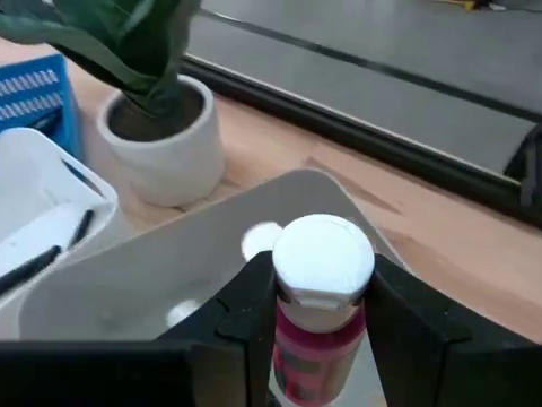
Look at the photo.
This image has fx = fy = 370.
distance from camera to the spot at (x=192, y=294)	11 in
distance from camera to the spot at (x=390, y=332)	3 in
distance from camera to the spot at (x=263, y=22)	89 in
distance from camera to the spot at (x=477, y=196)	12 in
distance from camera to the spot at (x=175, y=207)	13 in
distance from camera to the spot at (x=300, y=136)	15 in
